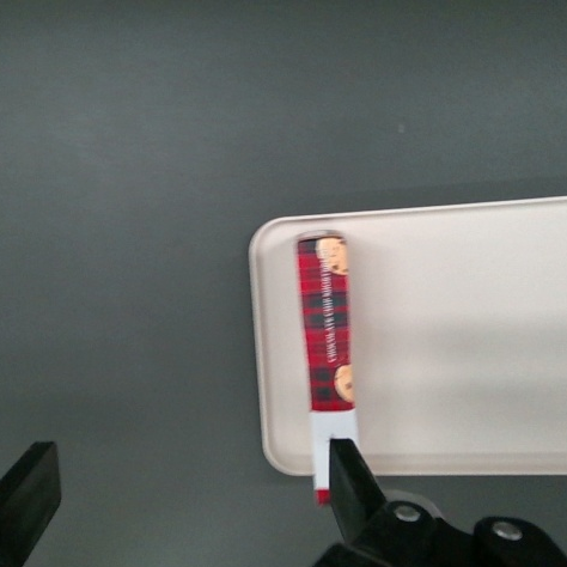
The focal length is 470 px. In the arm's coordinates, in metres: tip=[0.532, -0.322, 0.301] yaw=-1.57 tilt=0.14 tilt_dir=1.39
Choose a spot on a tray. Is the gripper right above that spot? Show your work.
Tray: at (471, 336)
Going straight down, the gripper lands at: (252, 305)
Gap right in the image ≈ 0.203 m
Gap up in the image ≈ -0.027 m
Image right, in the arm's axes = (cos(yaw), sin(yaw)) = (cos(-1.57), sin(-1.57)) = (0.001, -1.000)
Image up, in the arm's axes = (-sin(yaw), cos(yaw)) = (1.000, 0.001)
Move = gap right * image right + gap up * image up = 0.203 * (0.001, -1.000) + (-0.027) * (1.000, 0.001) = (-0.027, -0.203) m
Target = tip + move = (0.532, -0.322) + (-0.027, -0.203) = (0.505, -0.525) m
Distance to move = sqrt((-0.027)^2 + (-0.203)^2) = 0.205 m
Lined up (within 0.02 m)? 0.205 >= 0.02, so no
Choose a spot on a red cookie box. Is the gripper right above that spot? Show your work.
Red cookie box: at (324, 348)
Going straight down, the gripper lands at: (252, 305)
Gap right in the image ≈ 0.064 m
Gap up in the image ≈ -0.023 m
Image right, in the arm's axes = (cos(yaw), sin(yaw)) = (cos(-1.57), sin(-1.57)) = (0.001, -1.000)
Image up, in the arm's axes = (-sin(yaw), cos(yaw)) = (1.000, 0.001)
Move = gap right * image right + gap up * image up = 0.064 * (0.001, -1.000) + (-0.023) * (1.000, 0.001) = (-0.023, -0.064) m
Target = tip + move = (0.532, -0.322) + (-0.023, -0.064) = (0.509, -0.386) m
Distance to move = sqrt((-0.023)^2 + (-0.064)^2) = 0.068 m
Lined up (within 0.02 m)? 0.068 >= 0.02, so no
